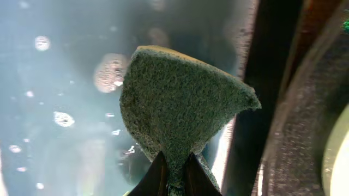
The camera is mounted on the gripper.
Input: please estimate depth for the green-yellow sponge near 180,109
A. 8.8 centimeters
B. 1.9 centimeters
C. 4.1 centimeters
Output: A.
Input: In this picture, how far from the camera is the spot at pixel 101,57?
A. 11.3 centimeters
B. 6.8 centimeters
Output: A.
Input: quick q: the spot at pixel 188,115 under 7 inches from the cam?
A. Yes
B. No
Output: A.
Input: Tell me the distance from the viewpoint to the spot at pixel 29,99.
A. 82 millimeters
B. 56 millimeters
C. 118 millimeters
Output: C.
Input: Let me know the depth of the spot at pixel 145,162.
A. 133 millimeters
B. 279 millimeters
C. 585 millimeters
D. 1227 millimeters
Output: A.
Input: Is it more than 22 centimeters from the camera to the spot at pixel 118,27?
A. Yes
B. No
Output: B.
